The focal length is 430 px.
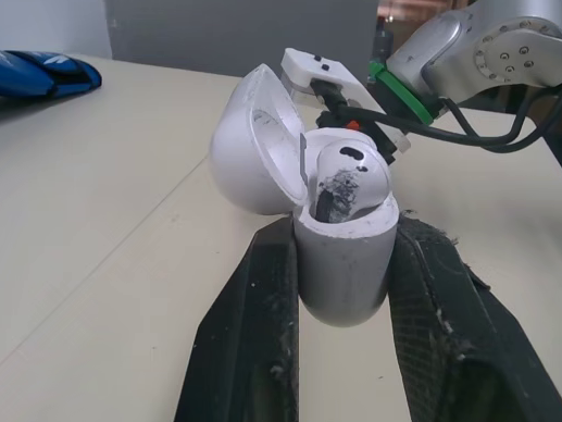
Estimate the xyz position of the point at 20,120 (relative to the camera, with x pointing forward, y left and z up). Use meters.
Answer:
(0.545, 0.323, 0.113)

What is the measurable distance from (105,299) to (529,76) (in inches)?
12.23

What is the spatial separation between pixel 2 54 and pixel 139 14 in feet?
1.168

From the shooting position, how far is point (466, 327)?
0.061 metres

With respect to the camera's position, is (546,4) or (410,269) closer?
(410,269)

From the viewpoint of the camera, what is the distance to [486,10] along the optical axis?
10.26 inches

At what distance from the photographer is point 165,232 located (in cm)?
34.5

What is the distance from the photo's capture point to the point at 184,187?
0.400 m

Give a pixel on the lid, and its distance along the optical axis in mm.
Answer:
[250,146], 88 mm

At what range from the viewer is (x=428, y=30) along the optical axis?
0.294 m

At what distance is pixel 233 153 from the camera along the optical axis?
8.9 centimetres

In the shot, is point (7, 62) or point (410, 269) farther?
point (7, 62)

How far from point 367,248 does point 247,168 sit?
3.0cm

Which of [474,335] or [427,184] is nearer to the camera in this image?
[474,335]

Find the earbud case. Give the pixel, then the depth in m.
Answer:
[341, 260], 0.078 m

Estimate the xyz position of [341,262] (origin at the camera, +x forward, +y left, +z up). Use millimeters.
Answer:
(78, -11, -9)

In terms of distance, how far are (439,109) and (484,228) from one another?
12.1 centimetres

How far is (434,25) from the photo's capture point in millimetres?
294

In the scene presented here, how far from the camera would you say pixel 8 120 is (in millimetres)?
545
